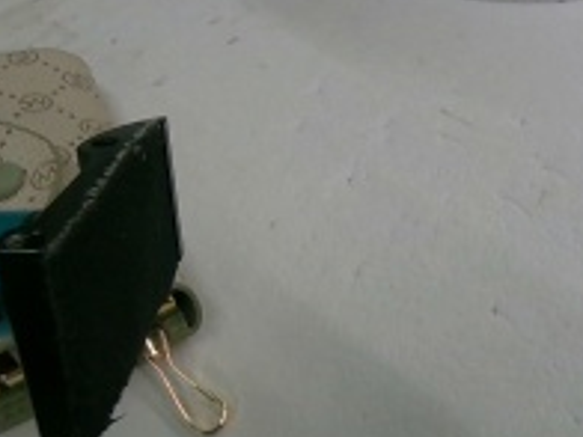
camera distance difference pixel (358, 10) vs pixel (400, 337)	87mm
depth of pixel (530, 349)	157mm
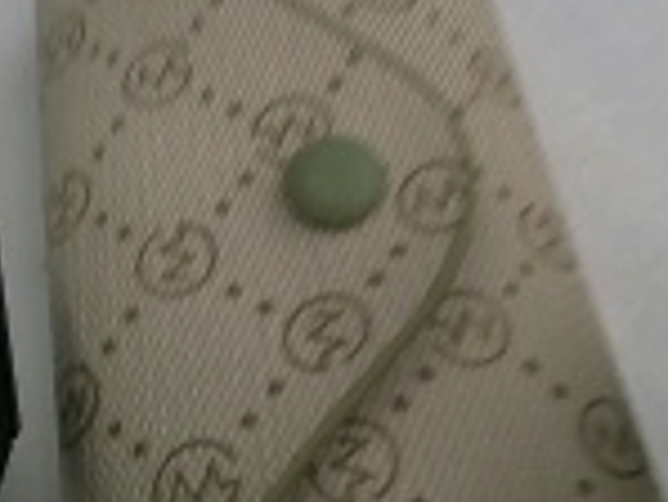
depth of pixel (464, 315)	95mm
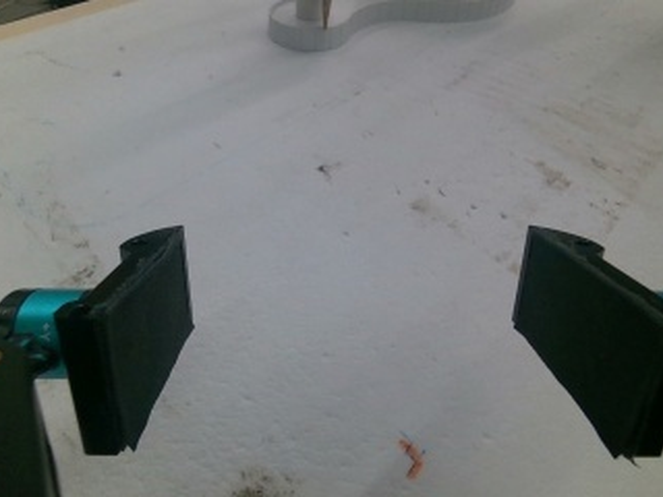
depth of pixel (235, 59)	295mm
